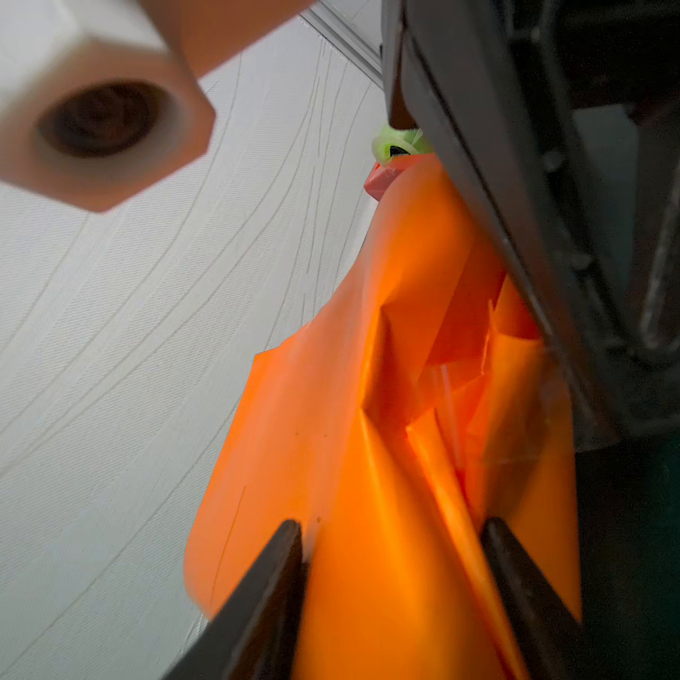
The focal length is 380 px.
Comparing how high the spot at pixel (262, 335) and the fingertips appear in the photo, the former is higher.
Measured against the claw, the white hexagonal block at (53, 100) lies left.
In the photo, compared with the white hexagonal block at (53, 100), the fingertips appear lower.
